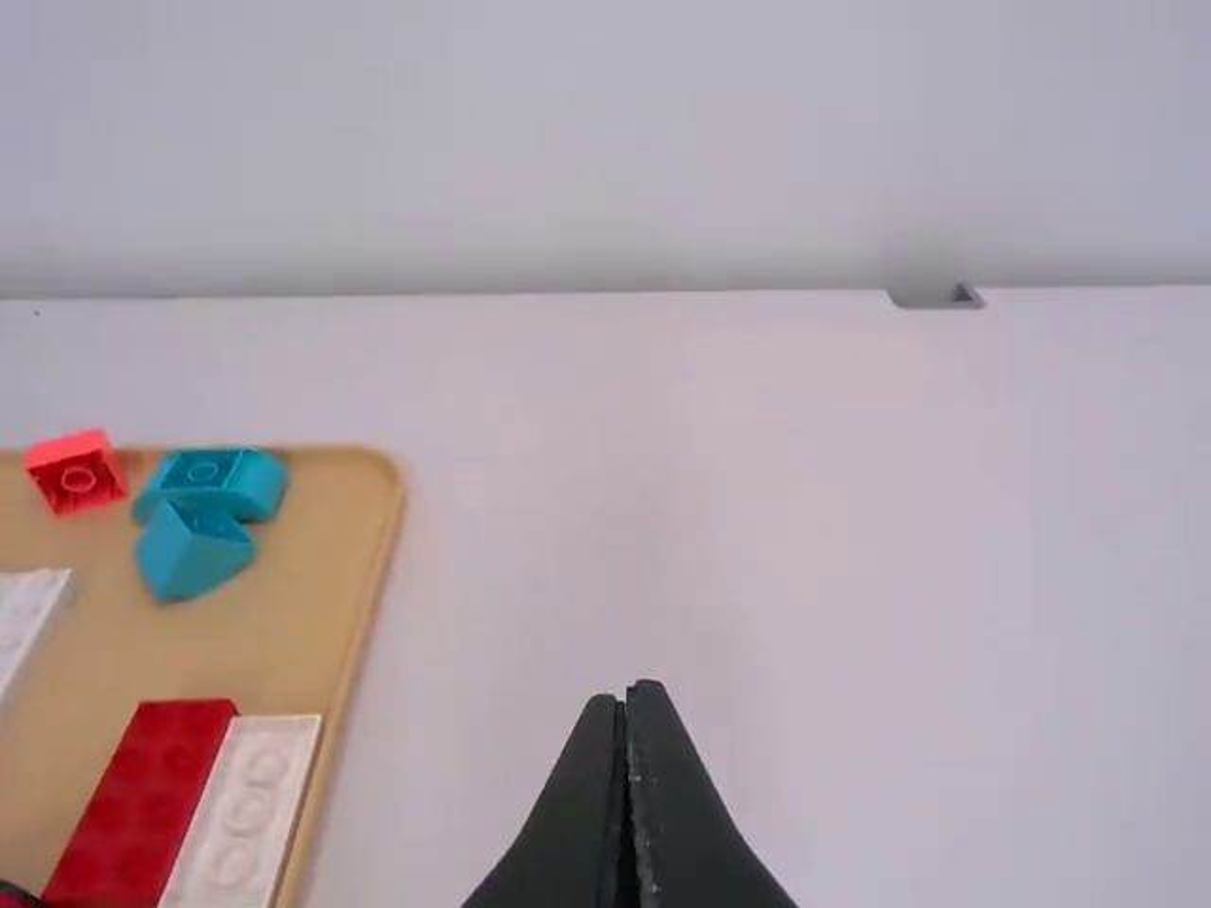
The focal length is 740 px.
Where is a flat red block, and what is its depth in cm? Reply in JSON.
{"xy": [148, 795], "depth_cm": 23.4}
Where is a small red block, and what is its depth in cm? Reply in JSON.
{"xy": [76, 470], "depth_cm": 34.8}
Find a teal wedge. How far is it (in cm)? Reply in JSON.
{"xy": [192, 553], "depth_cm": 30.7}
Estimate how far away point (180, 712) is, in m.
0.254
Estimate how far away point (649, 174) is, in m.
0.515
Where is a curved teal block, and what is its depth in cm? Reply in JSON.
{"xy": [235, 485], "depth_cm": 34.2}
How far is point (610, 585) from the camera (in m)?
0.329
